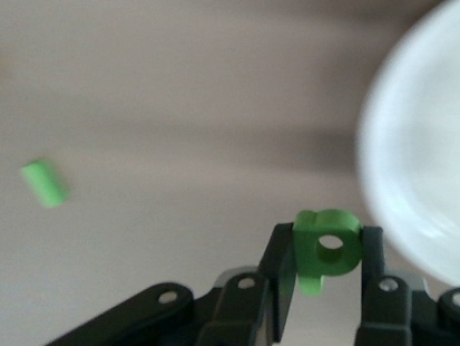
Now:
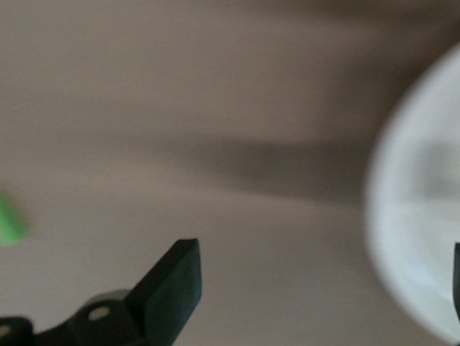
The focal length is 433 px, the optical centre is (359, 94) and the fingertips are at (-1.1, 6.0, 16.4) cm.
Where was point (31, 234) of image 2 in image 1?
[74, 198]
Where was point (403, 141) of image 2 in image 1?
[382, 127]
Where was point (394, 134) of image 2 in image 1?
[371, 122]
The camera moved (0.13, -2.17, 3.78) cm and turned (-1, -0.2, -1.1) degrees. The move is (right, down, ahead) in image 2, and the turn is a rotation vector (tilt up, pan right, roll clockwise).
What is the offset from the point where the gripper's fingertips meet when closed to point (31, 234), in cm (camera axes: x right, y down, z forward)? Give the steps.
Same point in image 1: (74, 198)
Lens distortion: small
With the camera's turn undone = (74, 198) rotated by (1, 0.2, 1.1) degrees = (75, 184)
Disparity in y = 184 - 234 = -50 px
Pixels from centre = 184 - 94 = 90 px
Depth = (focal length · move down - pixels from centre · move ahead) / disparity = (433 · (-2.17) - 90 · 3.78) / (-50) = (-939.61 - 340.2) / (-50) = -1279.81 / (-50) = 25.6 cm
Right of the camera ≈ -19.6 cm
Down from the camera ≈ 8.4 cm
Offset = (right, down, depth) - fingertips = (-19.6, 8.4, 25.6) - (-1.1, 6.0, 16.4) = (-18.5, 2.4, 9.2) cm
Between the fingers? no
